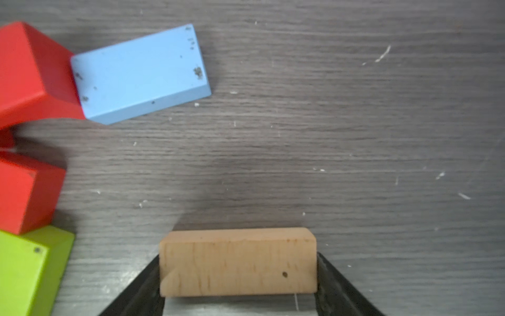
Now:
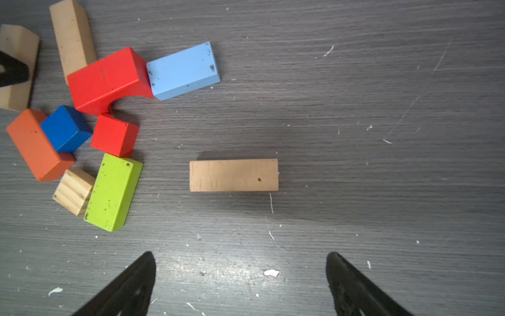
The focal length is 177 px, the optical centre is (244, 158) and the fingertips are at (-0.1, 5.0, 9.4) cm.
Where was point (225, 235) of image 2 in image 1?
out of view
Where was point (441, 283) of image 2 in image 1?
out of view
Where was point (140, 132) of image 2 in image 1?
[69, 179]
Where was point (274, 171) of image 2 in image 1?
[310, 259]
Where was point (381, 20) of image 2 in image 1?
[458, 12]
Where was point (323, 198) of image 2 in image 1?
[373, 283]
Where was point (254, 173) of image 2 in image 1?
[276, 264]
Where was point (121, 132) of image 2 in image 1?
[23, 190]
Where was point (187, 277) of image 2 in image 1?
out of view
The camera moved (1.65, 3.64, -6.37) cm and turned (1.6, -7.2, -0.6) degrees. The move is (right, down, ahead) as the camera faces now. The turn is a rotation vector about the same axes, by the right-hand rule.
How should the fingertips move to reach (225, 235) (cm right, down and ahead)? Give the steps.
Same point in image 1: out of view, so can't triangulate
Depth by eye ≈ 15.9 cm
Right of the camera ≈ -1.7 cm
Down from the camera ≈ 6.5 cm
Offset = (right, down, depth) − fingertips = (-1.7, 6.5, 15.9) − (-0.1, 5.0, 9.4) = (-1.6, 1.5, 6.5) cm
Between the fingers? no
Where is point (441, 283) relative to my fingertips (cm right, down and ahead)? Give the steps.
Same point in image 1: out of view, so can't triangulate
Depth by eye ≈ 13.8 cm
Right of the camera ≈ 15.5 cm
Down from the camera ≈ 9.1 cm
Offset = (right, down, depth) − fingertips = (15.5, 9.1, 13.8) − (-0.1, 5.0, 9.4) = (15.6, 4.1, 4.4) cm
Between the fingers? no
